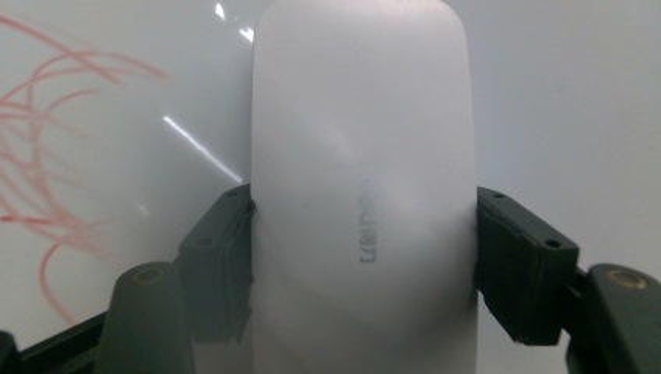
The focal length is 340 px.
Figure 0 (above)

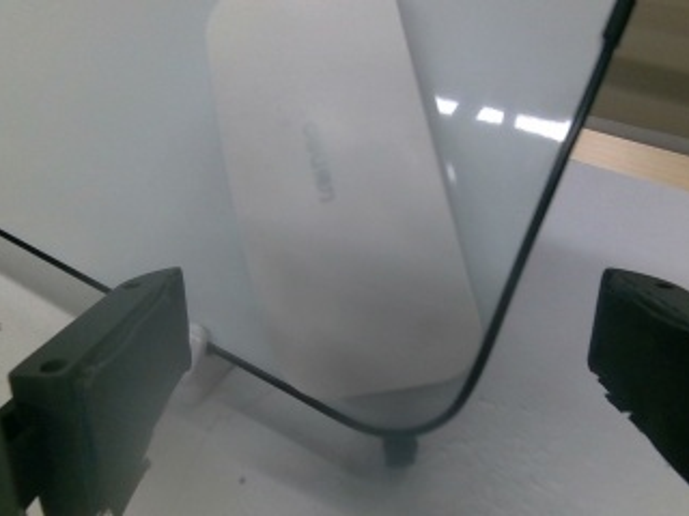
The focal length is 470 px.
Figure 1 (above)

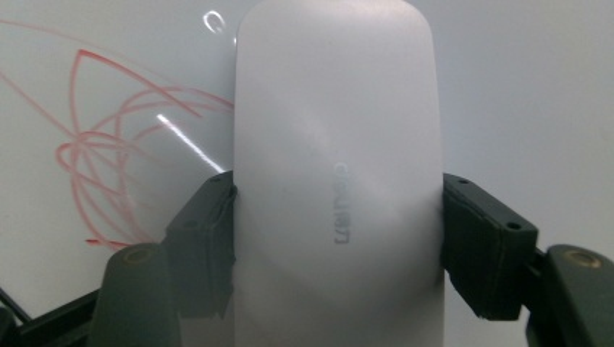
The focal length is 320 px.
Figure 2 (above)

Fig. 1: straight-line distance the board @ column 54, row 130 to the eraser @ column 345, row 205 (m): 0.140
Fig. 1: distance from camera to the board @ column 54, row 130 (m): 0.204
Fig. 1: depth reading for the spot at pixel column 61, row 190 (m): 0.201
